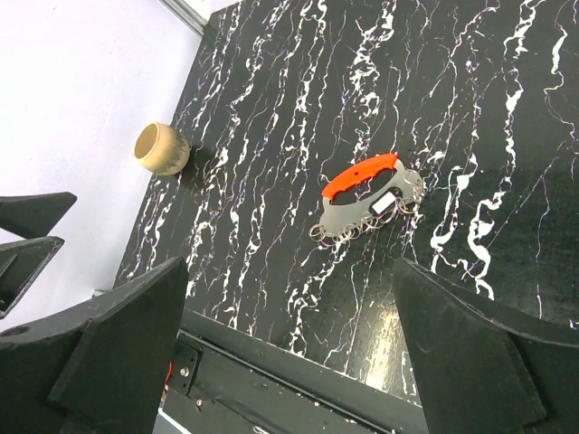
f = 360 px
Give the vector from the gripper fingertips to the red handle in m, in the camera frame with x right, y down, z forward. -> (0.103, -0.090, 0.339)
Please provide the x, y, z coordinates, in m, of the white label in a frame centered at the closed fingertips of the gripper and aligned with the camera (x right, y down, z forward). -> (0.115, -0.039, 0.307)
